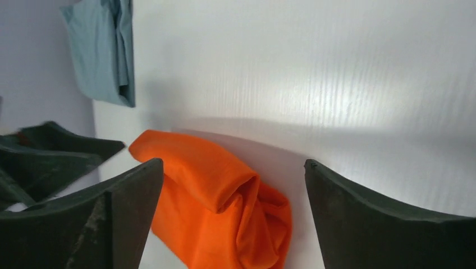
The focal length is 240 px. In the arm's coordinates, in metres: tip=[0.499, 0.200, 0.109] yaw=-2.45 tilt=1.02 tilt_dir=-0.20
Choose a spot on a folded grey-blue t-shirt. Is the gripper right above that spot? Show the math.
Folded grey-blue t-shirt: at (104, 51)
Where the gripper would land: (313, 143)
Gap right in the image ≈ -0.414 m
Gap up in the image ≈ 0.130 m
Image right, in the arm's axes = (cos(yaw), sin(yaw)) = (cos(-2.45), sin(-2.45)) = (-0.770, -0.638)
Image up, in the arm's axes = (-sin(yaw), cos(yaw)) = (0.638, -0.770)
Move = gap right × image right + gap up × image up = -0.414 × (-0.770, -0.638) + 0.130 × (0.638, -0.770) = (0.402, 0.164) m
Target = tip + move = (0.499, 0.200) + (0.402, 0.164) = (0.901, 0.364) m
Length of the move = √(0.402² + 0.164²) = 0.434 m
Lined up (within 0.02 m)? 0.434 ≥ 0.02, so no
